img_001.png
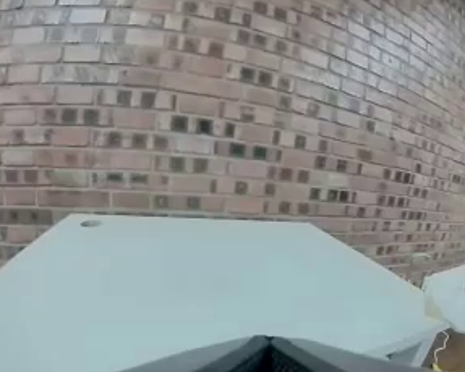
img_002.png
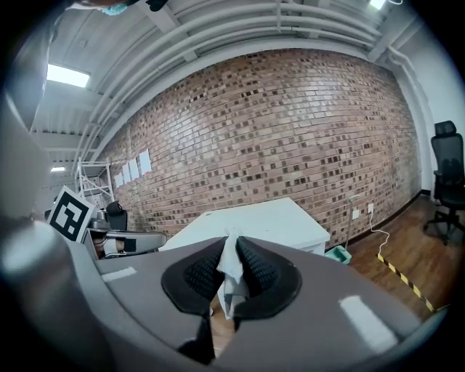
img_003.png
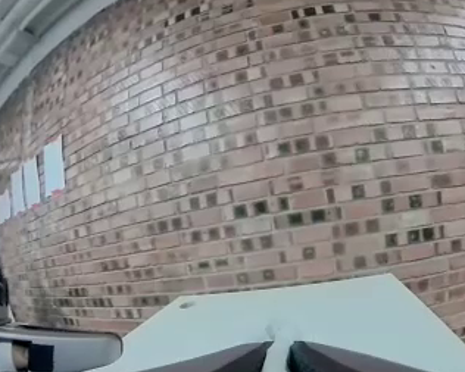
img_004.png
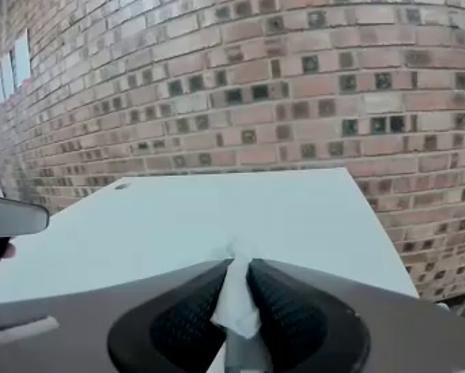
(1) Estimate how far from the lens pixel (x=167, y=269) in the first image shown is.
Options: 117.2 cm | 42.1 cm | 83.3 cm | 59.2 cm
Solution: 42.1 cm
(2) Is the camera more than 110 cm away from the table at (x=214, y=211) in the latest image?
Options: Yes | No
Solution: No
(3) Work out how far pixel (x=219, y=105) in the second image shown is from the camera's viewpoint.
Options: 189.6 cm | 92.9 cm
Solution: 92.9 cm
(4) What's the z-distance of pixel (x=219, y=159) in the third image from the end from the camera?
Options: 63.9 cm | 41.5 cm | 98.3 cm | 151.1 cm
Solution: 98.3 cm
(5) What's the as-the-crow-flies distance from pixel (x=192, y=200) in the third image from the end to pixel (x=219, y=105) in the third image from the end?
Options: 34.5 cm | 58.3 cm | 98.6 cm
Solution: 98.6 cm
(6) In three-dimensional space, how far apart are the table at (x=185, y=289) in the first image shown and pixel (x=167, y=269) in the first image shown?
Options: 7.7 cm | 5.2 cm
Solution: 7.7 cm
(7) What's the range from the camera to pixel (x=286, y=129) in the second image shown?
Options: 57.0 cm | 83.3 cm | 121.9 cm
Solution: 83.3 cm
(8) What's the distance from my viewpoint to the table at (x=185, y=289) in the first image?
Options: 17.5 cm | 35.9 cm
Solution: 35.9 cm
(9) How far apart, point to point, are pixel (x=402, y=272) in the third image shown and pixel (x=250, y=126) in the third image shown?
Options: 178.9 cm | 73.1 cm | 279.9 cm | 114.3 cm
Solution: 73.1 cm
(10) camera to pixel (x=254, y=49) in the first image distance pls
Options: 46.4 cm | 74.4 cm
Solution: 74.4 cm
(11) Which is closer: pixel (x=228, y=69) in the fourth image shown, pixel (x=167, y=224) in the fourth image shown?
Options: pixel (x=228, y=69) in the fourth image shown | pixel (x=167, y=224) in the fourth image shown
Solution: pixel (x=167, y=224) in the fourth image shown
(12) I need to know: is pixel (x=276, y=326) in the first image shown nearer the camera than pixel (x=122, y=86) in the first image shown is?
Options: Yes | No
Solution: Yes
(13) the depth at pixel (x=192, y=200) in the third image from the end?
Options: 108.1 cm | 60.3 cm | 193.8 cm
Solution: 108.1 cm
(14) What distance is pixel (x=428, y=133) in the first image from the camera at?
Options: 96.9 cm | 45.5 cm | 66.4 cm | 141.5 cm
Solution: 96.9 cm
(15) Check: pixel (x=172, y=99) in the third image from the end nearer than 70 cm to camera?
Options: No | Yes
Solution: No
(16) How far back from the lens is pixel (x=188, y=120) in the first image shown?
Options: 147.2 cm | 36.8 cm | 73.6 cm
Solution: 73.6 cm
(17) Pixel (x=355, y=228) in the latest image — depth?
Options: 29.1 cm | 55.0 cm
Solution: 29.1 cm
